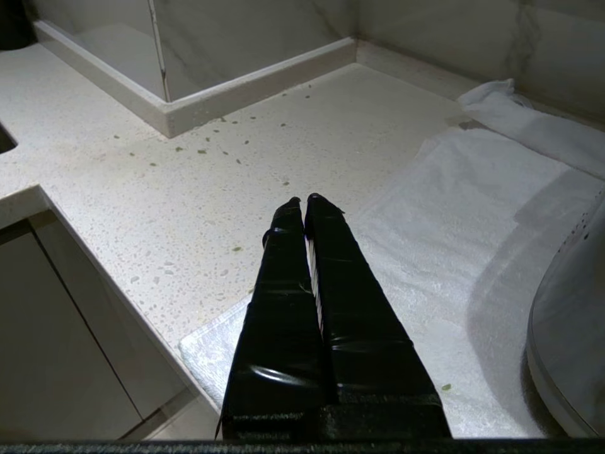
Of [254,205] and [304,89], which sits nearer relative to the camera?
[254,205]

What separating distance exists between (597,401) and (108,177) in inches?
19.32

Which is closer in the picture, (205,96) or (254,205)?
(254,205)

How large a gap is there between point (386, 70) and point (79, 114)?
500 millimetres

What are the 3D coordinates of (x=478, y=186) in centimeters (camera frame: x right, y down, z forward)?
(20.0, -4.6, 48.1)

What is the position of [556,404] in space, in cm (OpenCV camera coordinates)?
(16.1, 11.3, 26.8)

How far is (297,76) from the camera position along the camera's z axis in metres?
0.665

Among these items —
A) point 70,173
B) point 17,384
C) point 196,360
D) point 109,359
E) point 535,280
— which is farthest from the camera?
point 109,359

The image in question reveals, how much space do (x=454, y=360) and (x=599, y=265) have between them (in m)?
0.135

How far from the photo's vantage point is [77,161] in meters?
0.495

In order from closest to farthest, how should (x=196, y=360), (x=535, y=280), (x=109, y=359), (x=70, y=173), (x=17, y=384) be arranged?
1. (x=196, y=360)
2. (x=535, y=280)
3. (x=70, y=173)
4. (x=17, y=384)
5. (x=109, y=359)

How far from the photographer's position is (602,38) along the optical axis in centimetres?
51.2

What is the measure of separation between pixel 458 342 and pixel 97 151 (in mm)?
470

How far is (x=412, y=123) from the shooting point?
59.9cm

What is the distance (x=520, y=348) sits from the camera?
1.121 ft

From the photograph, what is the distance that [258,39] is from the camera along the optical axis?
0.585 m

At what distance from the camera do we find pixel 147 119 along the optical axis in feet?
1.838

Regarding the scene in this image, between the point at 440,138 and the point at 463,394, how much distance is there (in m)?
0.349

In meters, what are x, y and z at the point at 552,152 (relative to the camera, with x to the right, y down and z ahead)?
(0.303, -0.090, 0.514)

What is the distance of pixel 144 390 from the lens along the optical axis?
0.863 meters

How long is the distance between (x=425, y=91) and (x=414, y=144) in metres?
0.169

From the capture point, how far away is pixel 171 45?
0.492 metres
